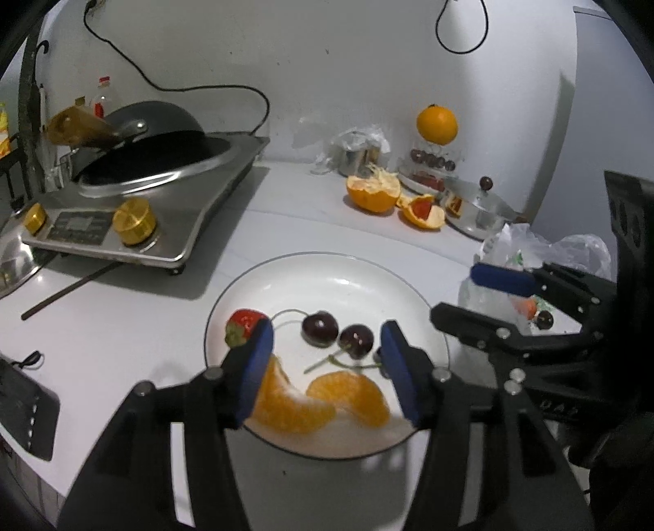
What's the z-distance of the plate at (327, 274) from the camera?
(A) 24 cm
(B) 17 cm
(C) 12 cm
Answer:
(A)
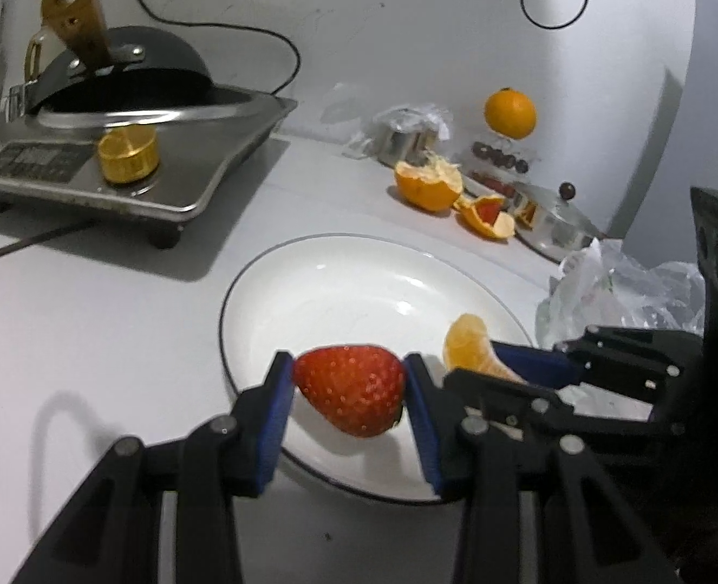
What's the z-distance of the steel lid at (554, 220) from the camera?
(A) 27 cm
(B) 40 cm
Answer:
(B)
